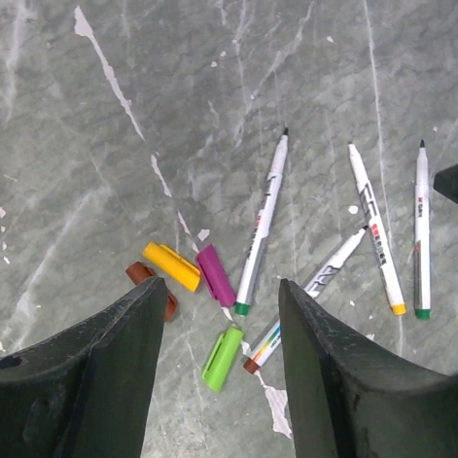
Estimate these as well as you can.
After rotating the image 180 degrees, would the pen near (275, 172) be shown lower than the green cap near (218, 365)? Format: JSON -> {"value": "yes"}
After mirroring the image top-to-bottom, which would appear higher, the pen near (275, 172) or the green cap near (218, 365)? Format: JSON -> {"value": "the green cap"}
